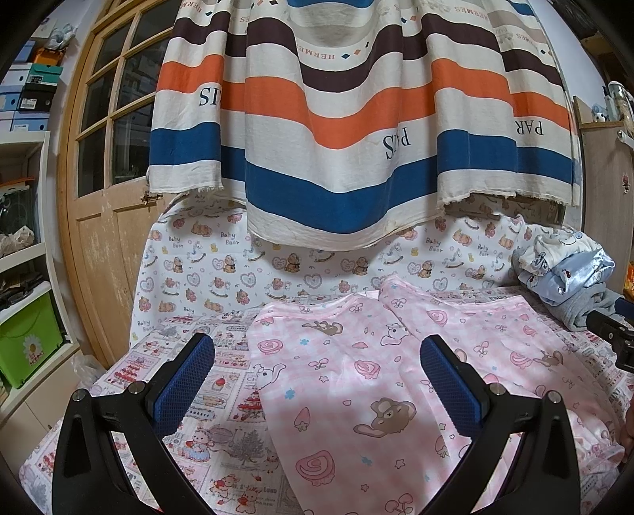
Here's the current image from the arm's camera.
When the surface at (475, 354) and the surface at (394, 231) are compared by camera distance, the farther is the surface at (394, 231).
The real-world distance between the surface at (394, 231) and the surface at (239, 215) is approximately 283 mm.
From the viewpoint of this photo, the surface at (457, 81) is 273 mm away.
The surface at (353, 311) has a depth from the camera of 350 mm.
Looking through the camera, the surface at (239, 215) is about 437 mm away.
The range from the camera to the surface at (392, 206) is 396 mm.
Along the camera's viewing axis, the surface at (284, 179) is 323 mm out.
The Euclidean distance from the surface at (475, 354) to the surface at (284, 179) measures 342 mm.
